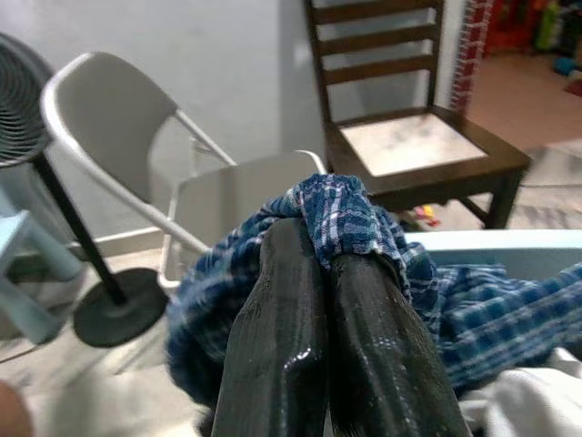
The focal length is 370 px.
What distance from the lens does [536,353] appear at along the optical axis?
0.812 feet

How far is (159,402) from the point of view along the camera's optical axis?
93.0 cm

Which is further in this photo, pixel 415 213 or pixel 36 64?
pixel 415 213

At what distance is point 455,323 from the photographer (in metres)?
0.25

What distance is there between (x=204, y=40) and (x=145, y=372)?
2.979 ft

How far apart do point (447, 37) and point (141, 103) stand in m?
0.89

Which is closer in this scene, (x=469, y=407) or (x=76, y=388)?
(x=469, y=407)

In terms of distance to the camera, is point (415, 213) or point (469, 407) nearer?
point (469, 407)

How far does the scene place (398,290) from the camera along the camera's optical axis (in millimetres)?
68

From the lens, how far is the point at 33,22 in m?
0.92

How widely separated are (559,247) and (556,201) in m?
1.25

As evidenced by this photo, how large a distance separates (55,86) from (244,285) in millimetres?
583

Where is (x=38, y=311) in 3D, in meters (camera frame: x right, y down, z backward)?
(-0.728, 0.275, -1.071)

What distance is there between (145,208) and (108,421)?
0.68 metres

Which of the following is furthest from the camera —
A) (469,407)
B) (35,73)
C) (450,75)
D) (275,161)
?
(450,75)

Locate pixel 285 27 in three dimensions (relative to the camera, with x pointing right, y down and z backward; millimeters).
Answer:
(-16, -514, -1009)

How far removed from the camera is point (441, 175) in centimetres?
81.1

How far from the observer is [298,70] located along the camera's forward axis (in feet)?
3.55

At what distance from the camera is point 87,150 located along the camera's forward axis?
1.645 feet

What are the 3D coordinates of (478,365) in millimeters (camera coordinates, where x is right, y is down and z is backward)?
(124, 98, -243)

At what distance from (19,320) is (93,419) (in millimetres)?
358

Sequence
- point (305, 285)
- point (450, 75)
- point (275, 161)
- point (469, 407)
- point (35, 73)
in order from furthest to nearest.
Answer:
point (450, 75) → point (275, 161) → point (35, 73) → point (469, 407) → point (305, 285)

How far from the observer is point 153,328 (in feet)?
3.62
